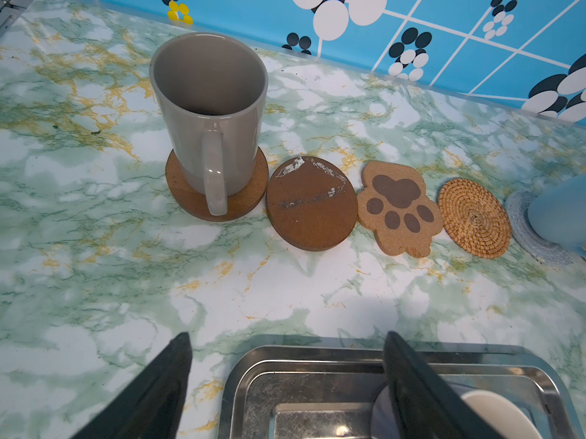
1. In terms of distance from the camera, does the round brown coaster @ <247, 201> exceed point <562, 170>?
No
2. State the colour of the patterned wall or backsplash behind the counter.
It is mainly bright blue with white lines and black and white spots.
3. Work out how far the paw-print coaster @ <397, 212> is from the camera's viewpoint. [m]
0.309 m
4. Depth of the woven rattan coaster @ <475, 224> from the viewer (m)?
0.333 m
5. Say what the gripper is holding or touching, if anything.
Nothing; it looks empty.
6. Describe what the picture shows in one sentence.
A row of assorted coasters, two of them with cups on top, lies on a green and white marble-patterned surface, with a metal tray or sink holding a cup below and dark gripper fingers at the bottom edge.
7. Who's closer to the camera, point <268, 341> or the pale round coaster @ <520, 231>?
Point <268, 341>
